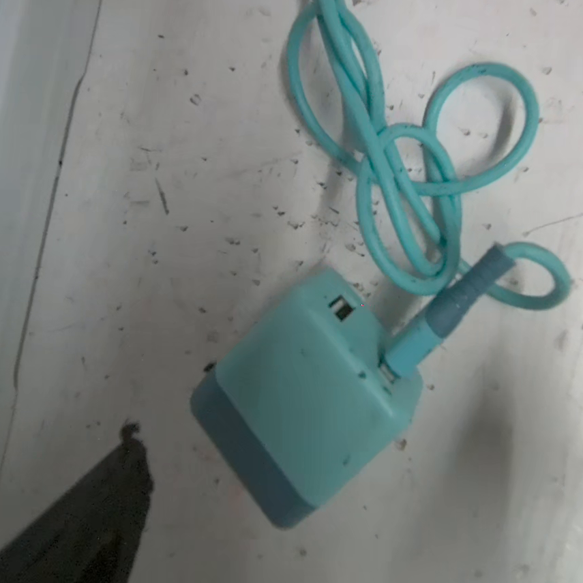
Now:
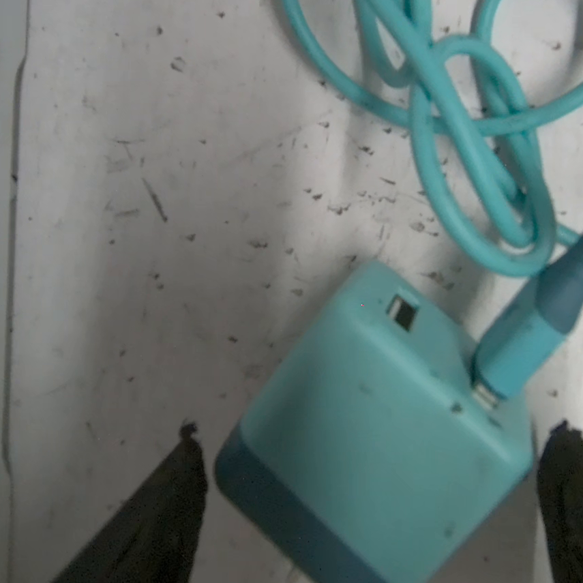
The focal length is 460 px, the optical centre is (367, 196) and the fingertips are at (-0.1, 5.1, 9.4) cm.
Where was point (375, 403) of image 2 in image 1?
[309, 364]
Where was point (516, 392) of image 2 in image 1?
[406, 373]
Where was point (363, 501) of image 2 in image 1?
[291, 432]
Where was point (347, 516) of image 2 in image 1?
[279, 442]
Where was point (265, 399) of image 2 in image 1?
[236, 351]
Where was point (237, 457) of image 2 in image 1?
[208, 386]
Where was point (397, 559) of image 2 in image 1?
[309, 478]
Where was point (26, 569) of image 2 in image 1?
[13, 465]
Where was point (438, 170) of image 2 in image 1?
[370, 211]
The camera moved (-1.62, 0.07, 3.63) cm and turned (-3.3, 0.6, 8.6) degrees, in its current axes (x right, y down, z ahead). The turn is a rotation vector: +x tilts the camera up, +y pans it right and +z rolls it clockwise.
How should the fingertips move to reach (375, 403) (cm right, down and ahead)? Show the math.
Match in image 1: (309, 364)
Lens distortion: small
Without the rotation = (309, 364) rotated by (3.3, -0.6, -8.6) degrees = (329, 342)
Shift in y = 342 - 403 = -61 px
Pixels from centre = 342 - 196 = 146 px
Depth = (focal length × move down - pixels from centre × move ahead) / shift = (460 × 0.07 - 146 × 3.63) / (-61) = (32.2 - 529.98) / (-61) = -497.78 / (-61) = 8.2 cm
Right of the camera ≈ 0.2 cm
Down from the camera ≈ 3.4 cm
From the fingertips = (right, down, depth) - fingertips = (0.2, 3.4, 8.2) - (-0.1, 5.1, 9.4) = (0.3, -1.7, -1.2) cm
Between the fingers? no
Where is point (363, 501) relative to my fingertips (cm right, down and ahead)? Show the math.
Match in image 1: (291, 432)
Lens distortion: small
Without the rotation = (291, 432) rotated by (3.3, -0.6, -8.6) degrees = (322, 409)
Shift in y = 409 - 501 = -92 px
Pixels from centre = 409 - 196 = 213 px
Depth = (focal length × move down - pixels from centre × move ahead) / shift = (460 × 0.07 - 213 × 3.63) / (-92) = (32.2 - 773.19) / (-92) = -740.99 / (-92) = 8.1 cm
Right of the camera ≈ -0.1 cm
Down from the camera ≈ 5.0 cm
From the fingertips = (right, down, depth) - fingertips = (-0.1, 5.0, 8.1) - (-0.1, 5.1, 9.4) = (0.0, -0.1, -1.3) cm
Between the fingers? yes
